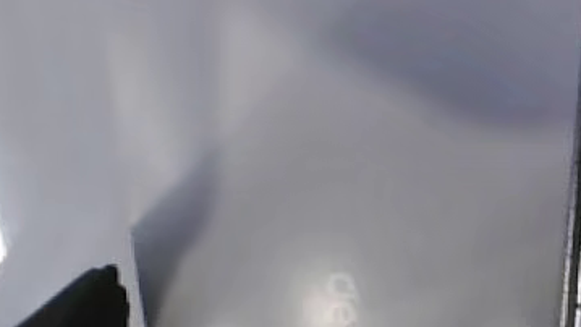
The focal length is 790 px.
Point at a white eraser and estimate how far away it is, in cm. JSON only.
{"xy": [340, 80], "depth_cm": 10.6}
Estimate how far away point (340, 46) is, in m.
0.105
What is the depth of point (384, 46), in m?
0.104
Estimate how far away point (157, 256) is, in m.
0.116
